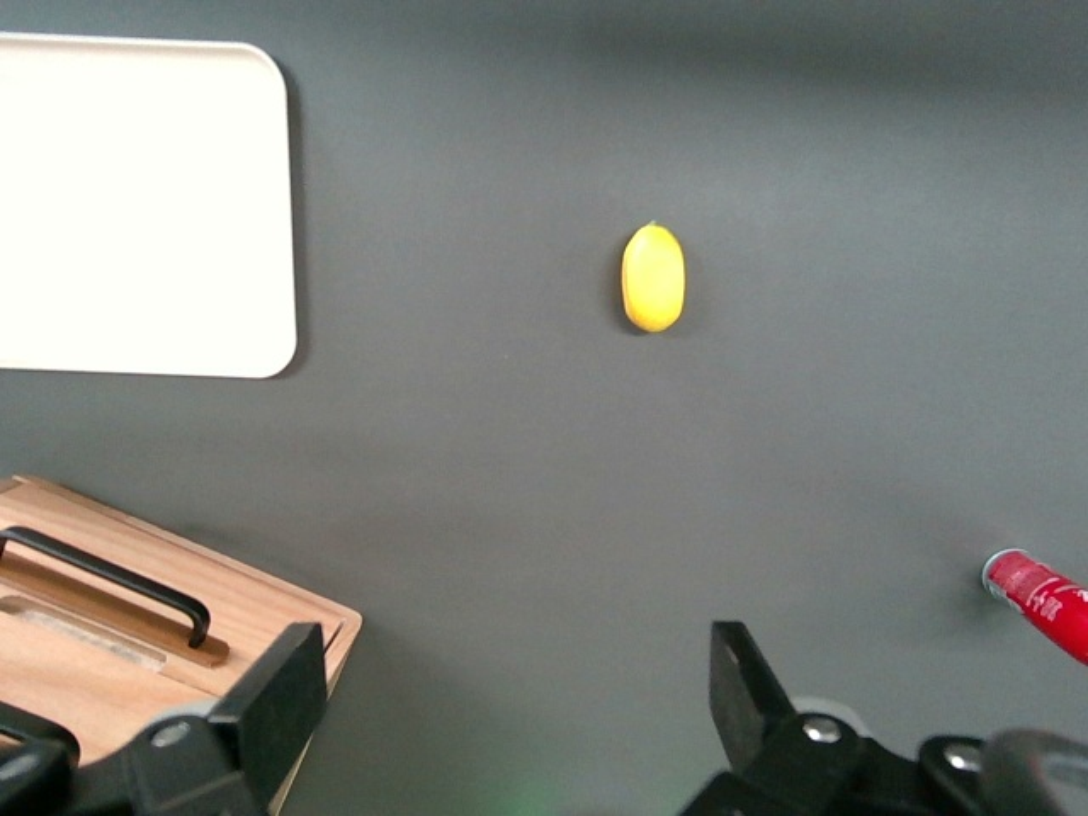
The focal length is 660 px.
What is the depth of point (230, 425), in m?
0.566
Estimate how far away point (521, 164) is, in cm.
52.5
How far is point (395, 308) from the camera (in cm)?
54.6
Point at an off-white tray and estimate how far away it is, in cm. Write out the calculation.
Pixel: (148, 255)
Edge pixels: (147, 41), (147, 371)
Apparent size = 371 − 41 = 330 px
Physical size ≈ 26.1 cm
Depth = focal length × physical size / apparent size = 660 × 26.1 / 330 = 52.2 cm
